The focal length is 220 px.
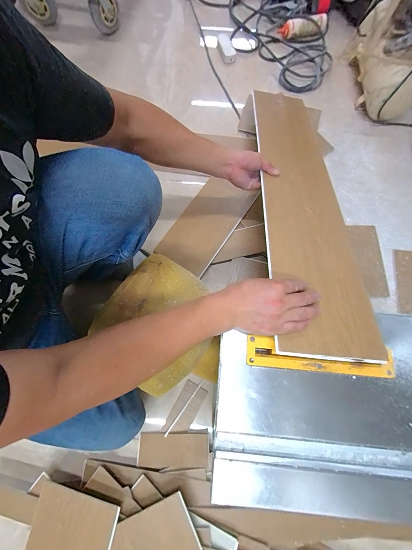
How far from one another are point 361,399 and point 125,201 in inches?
18.31

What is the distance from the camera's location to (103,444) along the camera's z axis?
1.467 ft

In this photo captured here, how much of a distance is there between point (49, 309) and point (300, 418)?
472mm

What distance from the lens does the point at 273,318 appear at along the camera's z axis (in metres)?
0.32

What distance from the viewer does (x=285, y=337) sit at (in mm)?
336

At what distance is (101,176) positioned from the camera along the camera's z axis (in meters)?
0.27

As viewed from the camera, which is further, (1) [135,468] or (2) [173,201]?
(2) [173,201]

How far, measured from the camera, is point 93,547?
473 mm

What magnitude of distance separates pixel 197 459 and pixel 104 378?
444 mm

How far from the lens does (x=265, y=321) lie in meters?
0.32

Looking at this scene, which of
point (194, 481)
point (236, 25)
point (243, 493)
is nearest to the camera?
point (243, 493)

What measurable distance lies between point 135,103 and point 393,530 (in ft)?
3.42

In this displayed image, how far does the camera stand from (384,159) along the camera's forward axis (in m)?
0.81

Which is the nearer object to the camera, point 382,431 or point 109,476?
point 382,431

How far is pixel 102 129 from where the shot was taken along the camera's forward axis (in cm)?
31.5

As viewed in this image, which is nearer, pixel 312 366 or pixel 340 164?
pixel 312 366

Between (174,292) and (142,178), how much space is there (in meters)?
0.21

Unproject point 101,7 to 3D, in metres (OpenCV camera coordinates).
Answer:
(-0.448, -1.140, 0.920)

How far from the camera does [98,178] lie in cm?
27.0

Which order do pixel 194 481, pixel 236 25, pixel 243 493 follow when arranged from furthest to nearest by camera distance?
pixel 236 25 → pixel 194 481 → pixel 243 493

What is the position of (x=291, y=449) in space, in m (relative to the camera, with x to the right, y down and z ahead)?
(0.130, 0.265, 0.328)

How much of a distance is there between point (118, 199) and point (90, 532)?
705mm

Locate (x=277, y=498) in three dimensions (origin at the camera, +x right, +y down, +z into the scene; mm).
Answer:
(104, 322, 311)
